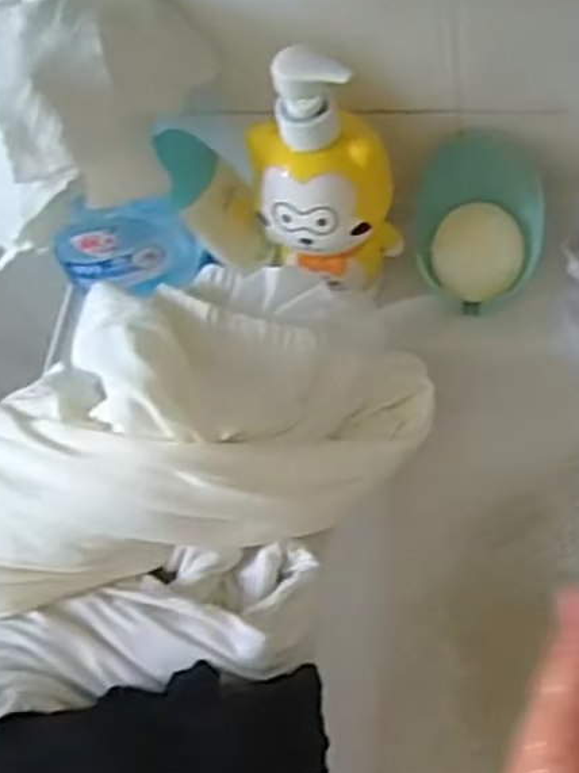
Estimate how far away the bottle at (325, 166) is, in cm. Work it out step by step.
Edges: (303, 45), (342, 288)
Real span ≈ 13.9 cm
Span in the image = √((342 - 303)² + (288 - 45)²) = 246 px
Focal length ≈ 890 px
Distance = focal length × real span / span in the image = 890 × 13.9 / 246 = 50.3 cm
